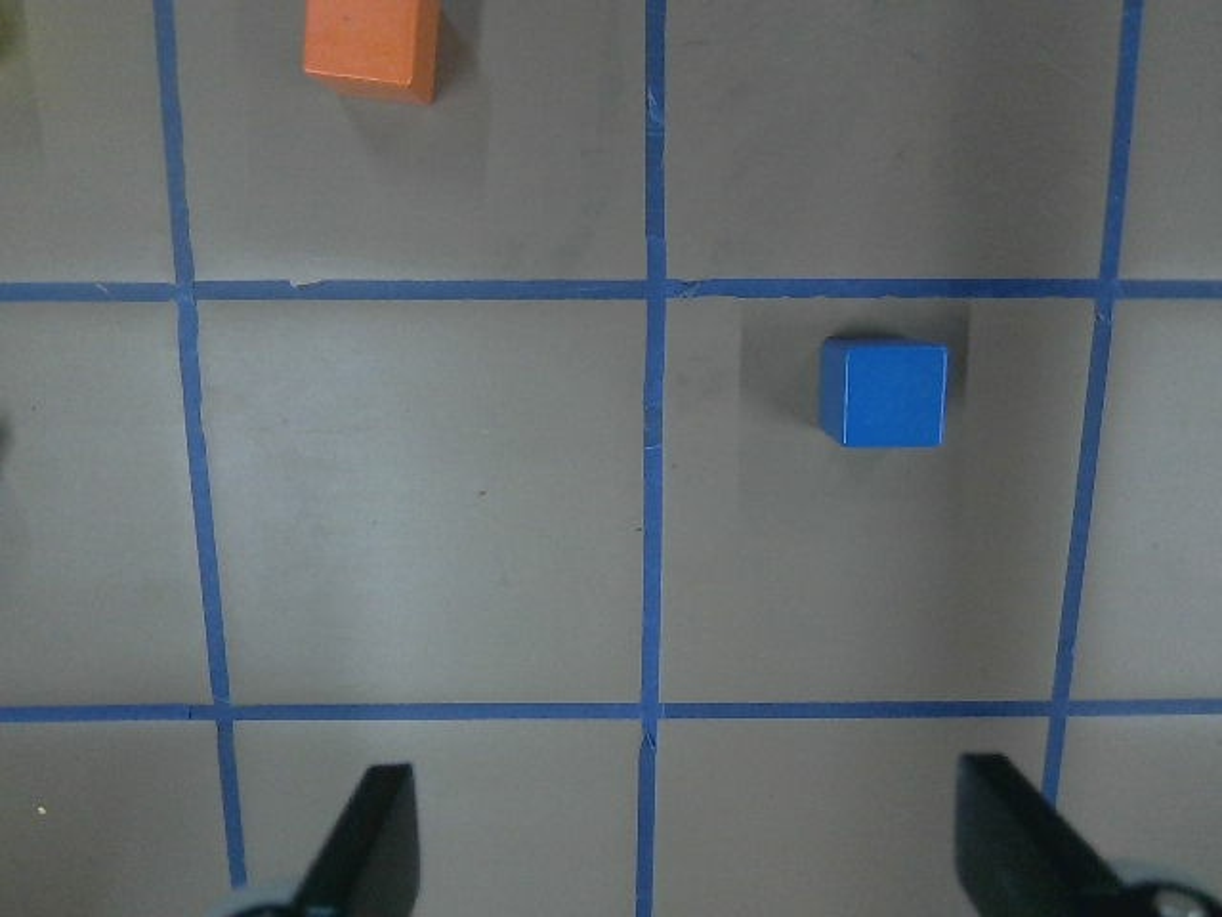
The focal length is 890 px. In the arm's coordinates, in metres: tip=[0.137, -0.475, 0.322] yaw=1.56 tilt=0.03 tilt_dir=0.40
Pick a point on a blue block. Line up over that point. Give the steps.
Blue block: at (881, 383)
Where the gripper would land: (633, 486)
Offset right in the picture ~ 0.117 m
Offset up in the picture ~ 0.056 m
Picture right, in the arm's axes = (cos(yaw), sin(yaw)) = (cos(1.56), sin(1.56)) = (0.011, 1.000)
Picture up, in the arm's axes = (-sin(yaw), cos(yaw)) = (-1.000, 0.011)
Move = offset right * picture right + offset up * picture up = 0.117 * (0.011, 1.000) + 0.056 * (-1.000, 0.011) = (-0.055, 0.118) m
New position = tip + move = (0.137, -0.475) + (-0.055, 0.118) = (0.082, -0.357) m
Distance to move = sqrt((-0.055)**2 + 0.118**2) = 0.130 m
Lined up to begin with (within 0.02 m)? 0.130 >= 0.02, so no
